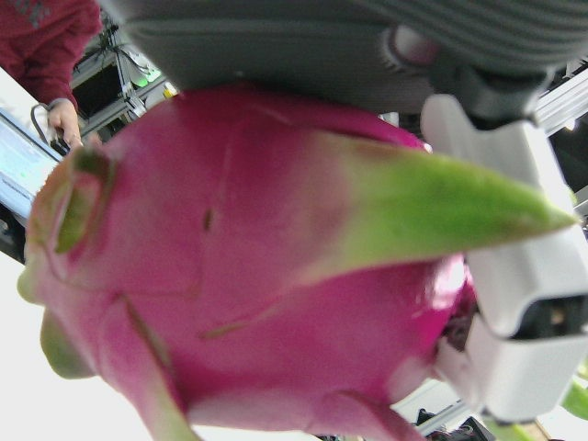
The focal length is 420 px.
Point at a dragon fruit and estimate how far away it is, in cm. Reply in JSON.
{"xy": [248, 261], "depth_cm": 7.9}
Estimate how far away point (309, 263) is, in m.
0.077
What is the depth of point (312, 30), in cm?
7.4
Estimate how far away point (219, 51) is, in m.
0.080
